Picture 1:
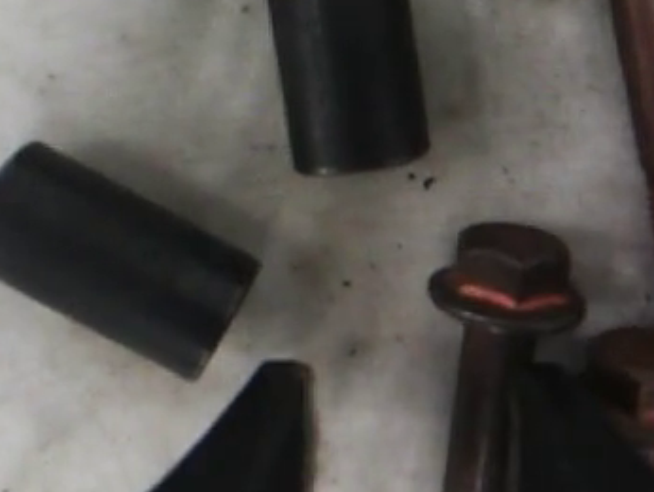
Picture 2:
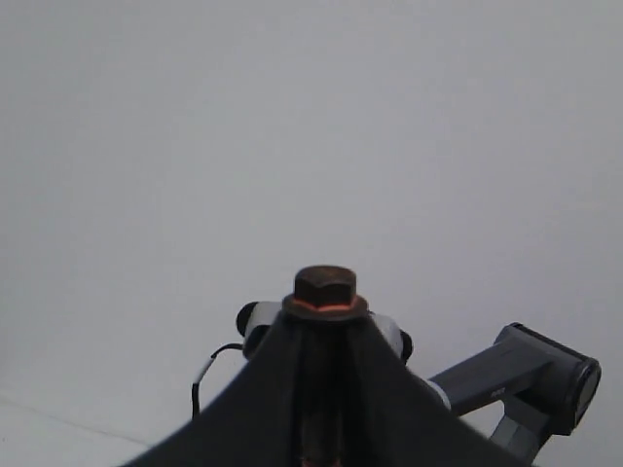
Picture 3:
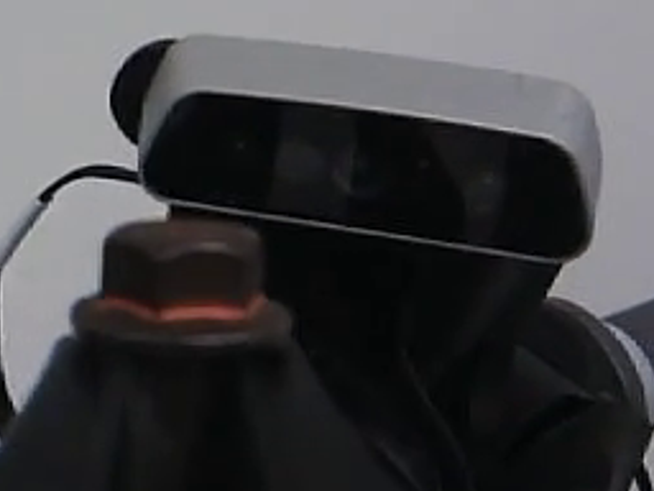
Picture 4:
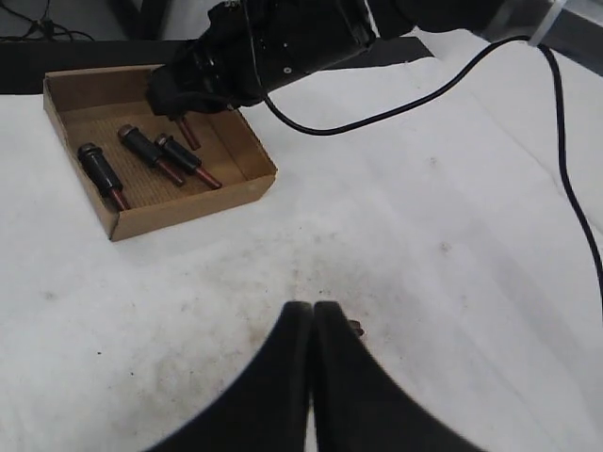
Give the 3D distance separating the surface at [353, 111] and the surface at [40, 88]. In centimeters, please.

36.9 centimetres.

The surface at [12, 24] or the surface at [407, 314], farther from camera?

The surface at [12, 24].

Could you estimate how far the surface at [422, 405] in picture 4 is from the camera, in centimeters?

40.8 centimetres.

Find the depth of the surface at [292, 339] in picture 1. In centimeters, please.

13.2 centimetres.

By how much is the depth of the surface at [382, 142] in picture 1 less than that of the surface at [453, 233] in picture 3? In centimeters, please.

10.1 centimetres.

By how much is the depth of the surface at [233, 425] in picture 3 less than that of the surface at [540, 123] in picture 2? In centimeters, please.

41.3 centimetres.

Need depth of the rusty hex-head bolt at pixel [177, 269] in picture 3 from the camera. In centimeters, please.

10.4 centimetres.

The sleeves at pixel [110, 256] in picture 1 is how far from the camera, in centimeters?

11.6 centimetres.

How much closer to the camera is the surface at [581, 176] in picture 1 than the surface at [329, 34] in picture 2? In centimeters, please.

39.8 centimetres.

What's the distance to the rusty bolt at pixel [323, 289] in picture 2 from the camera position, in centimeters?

10.3 centimetres.

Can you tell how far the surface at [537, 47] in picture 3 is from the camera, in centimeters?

55.2 centimetres.

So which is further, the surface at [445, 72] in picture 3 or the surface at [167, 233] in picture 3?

The surface at [445, 72] in picture 3.

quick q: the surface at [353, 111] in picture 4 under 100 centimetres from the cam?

Yes.

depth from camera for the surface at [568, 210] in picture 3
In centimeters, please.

20.6 centimetres.

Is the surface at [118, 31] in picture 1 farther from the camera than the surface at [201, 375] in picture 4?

No.

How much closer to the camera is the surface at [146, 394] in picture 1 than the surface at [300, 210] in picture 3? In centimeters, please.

7.4 centimetres.

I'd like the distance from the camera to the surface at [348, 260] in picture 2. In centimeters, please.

57.5 centimetres.

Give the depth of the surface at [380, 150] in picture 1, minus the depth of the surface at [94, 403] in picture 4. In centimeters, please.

-19.5 centimetres.

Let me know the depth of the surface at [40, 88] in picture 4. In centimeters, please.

43.5 centimetres.

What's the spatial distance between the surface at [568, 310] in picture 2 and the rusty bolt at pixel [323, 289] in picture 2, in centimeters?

55.0 centimetres.

